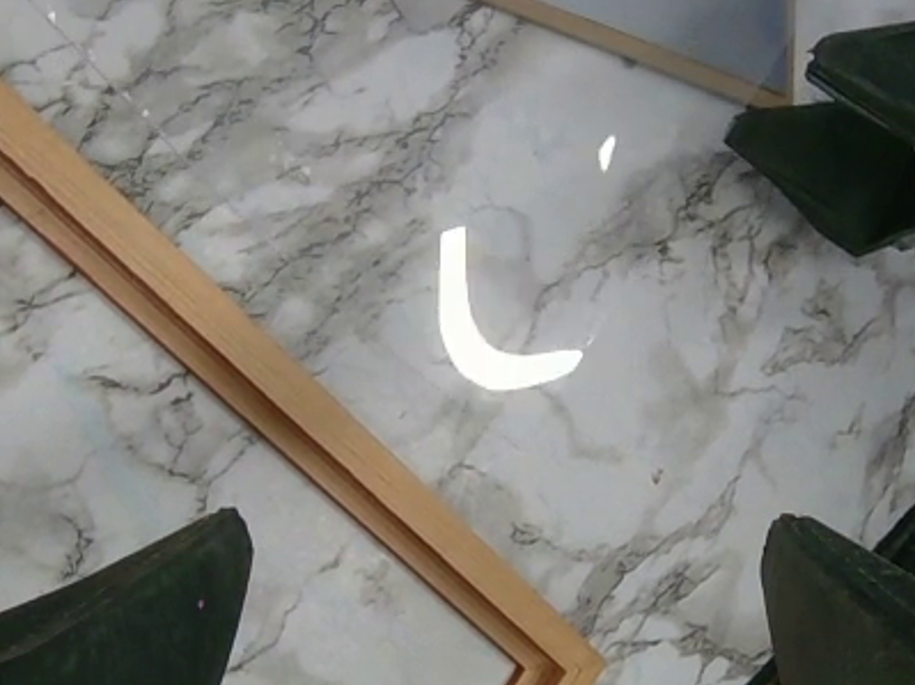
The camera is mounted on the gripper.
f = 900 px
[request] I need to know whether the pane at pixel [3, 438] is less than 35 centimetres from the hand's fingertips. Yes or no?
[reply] Yes.
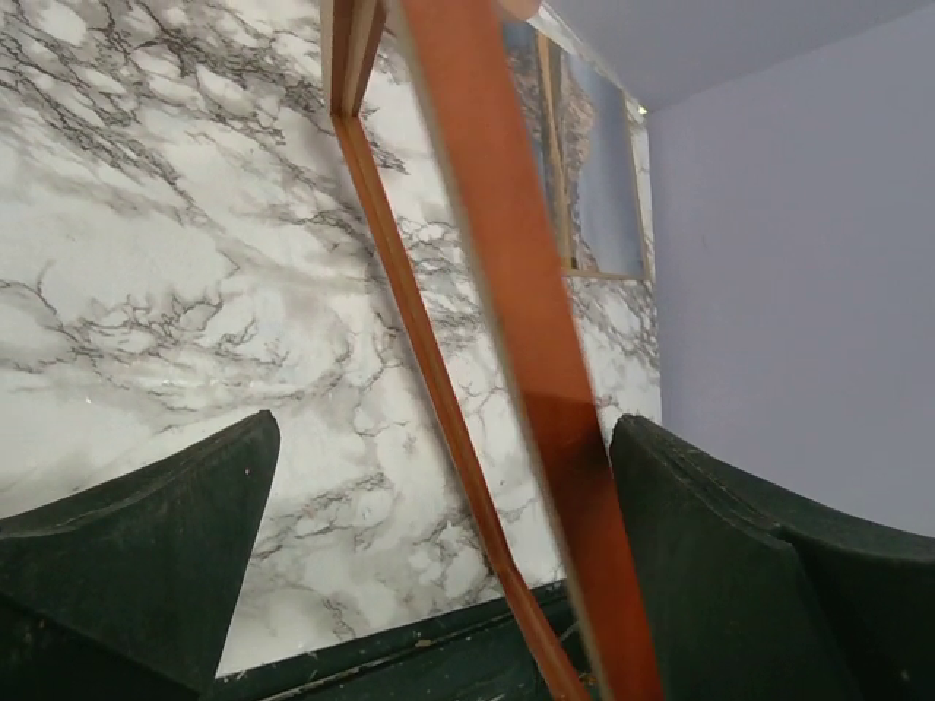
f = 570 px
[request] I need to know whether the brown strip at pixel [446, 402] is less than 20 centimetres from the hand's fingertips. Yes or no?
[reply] No.
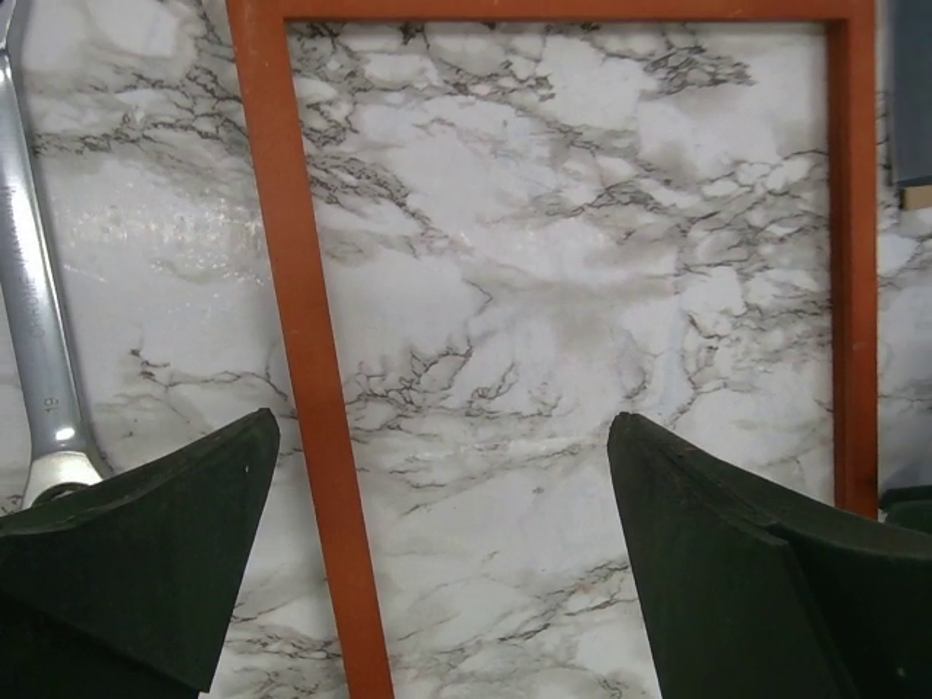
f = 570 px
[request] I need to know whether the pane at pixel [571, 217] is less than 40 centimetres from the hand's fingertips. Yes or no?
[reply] Yes.
